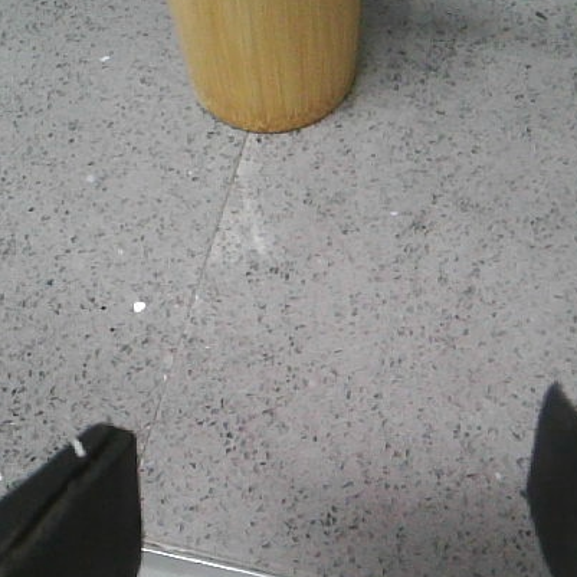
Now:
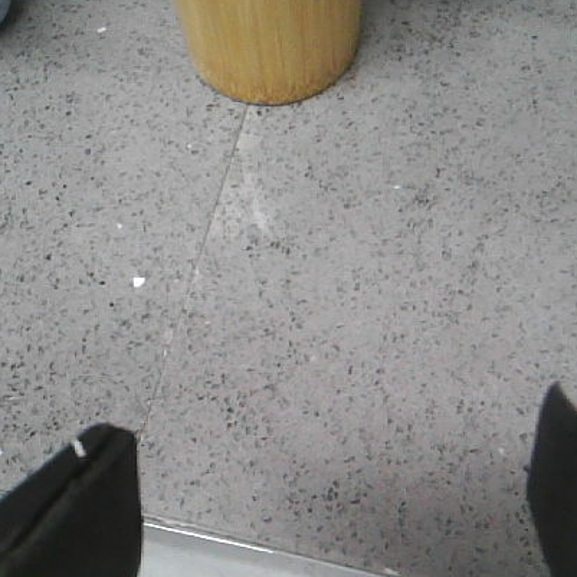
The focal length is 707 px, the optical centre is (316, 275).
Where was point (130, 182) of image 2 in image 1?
[131, 208]
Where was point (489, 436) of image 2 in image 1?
[486, 461]
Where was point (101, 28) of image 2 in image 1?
[104, 57]
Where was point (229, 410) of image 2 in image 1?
[228, 435]
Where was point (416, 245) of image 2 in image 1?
[413, 270]
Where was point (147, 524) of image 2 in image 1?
[146, 549]
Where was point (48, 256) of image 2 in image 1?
[49, 282]
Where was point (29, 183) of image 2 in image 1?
[32, 209]
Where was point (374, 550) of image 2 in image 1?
[372, 576]
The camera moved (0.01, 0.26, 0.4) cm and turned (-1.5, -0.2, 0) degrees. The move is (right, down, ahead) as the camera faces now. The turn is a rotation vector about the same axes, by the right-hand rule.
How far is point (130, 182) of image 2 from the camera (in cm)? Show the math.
Same point in image 1: (131, 208)
Lens distortion: small
With the camera's turn undone = (131, 208) rotated by (1.5, 0.2, 0) degrees = (133, 189)
Parallax in y = 189 - 182 = 7 px, too small to triangulate
Depth by eye ≈ 30.2 cm
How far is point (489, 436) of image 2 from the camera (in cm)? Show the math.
Same point in image 1: (486, 461)
Lens distortion: small
With the camera's turn undone = (486, 461) rotated by (1.5, 0.2, 0) degrees = (487, 441)
Parallax in y = 441 - 436 = 5 px, too small to triangulate
Depth by eye ≈ 25.3 cm
